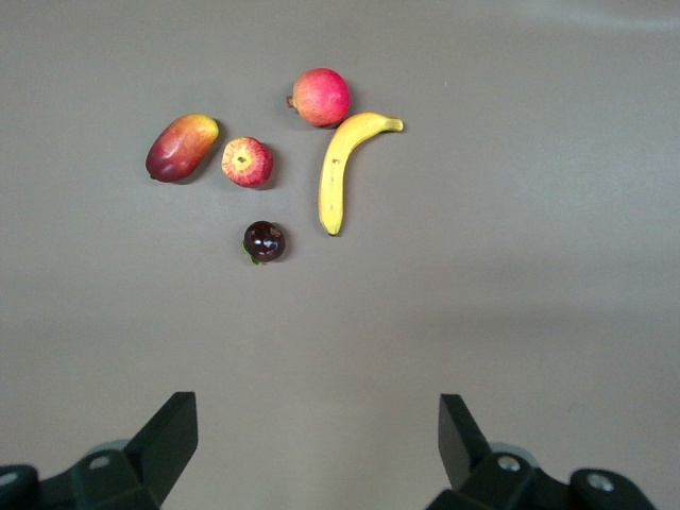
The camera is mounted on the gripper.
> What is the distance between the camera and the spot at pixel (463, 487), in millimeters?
The depth is 92mm.
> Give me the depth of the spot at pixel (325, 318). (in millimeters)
644mm from the camera.
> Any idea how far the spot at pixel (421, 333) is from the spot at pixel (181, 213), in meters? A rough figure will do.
My estimate is 0.42m.
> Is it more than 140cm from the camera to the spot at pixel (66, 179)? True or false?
false
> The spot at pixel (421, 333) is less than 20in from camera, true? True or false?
false
